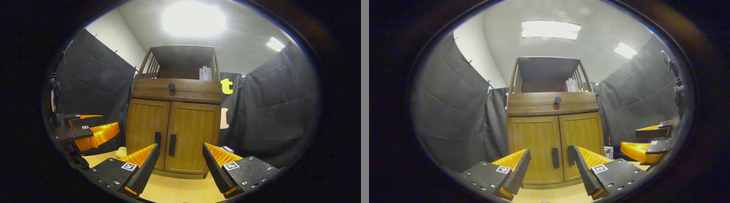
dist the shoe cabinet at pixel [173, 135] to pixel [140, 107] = 260 millimetres
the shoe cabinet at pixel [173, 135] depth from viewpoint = 432 millimetres
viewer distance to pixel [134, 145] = 442 millimetres
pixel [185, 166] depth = 384 millimetres
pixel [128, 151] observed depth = 433 millimetres
